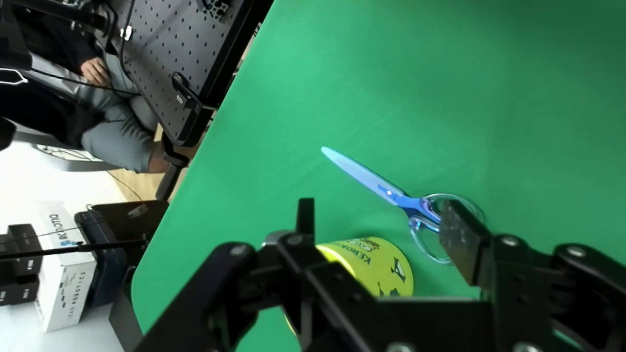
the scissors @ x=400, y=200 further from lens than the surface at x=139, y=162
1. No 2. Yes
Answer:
1.
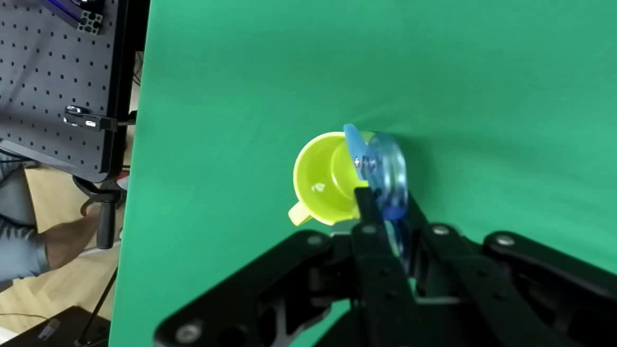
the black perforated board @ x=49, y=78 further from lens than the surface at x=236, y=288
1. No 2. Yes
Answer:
2.
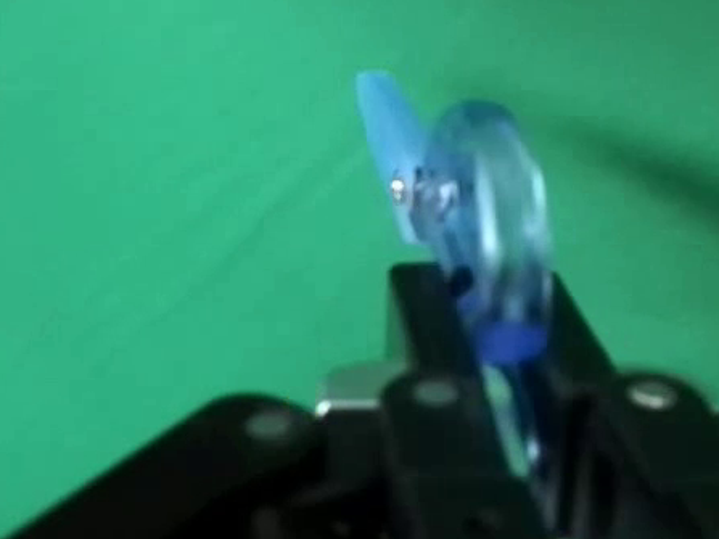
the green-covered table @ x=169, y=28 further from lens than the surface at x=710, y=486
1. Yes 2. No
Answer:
1.
